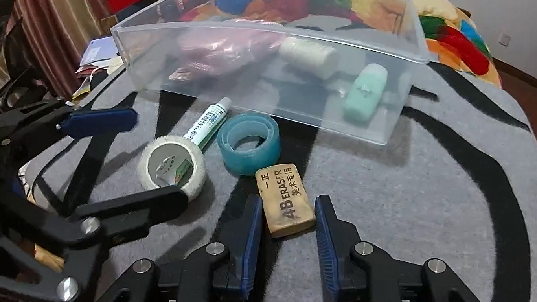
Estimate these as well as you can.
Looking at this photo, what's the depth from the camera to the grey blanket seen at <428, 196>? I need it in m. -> About 0.128 meters.
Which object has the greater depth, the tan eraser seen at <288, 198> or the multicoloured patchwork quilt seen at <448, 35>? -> The more distant is the multicoloured patchwork quilt.
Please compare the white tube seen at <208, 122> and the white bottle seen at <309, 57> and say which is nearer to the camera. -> The white bottle is closer to the camera.
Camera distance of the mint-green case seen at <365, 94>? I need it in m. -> 0.135 meters, roughly.
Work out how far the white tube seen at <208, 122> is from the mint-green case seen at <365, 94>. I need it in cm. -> About 10.5 centimeters.
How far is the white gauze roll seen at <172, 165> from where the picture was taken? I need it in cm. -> Roughly 12.9 centimeters from the viewpoint.
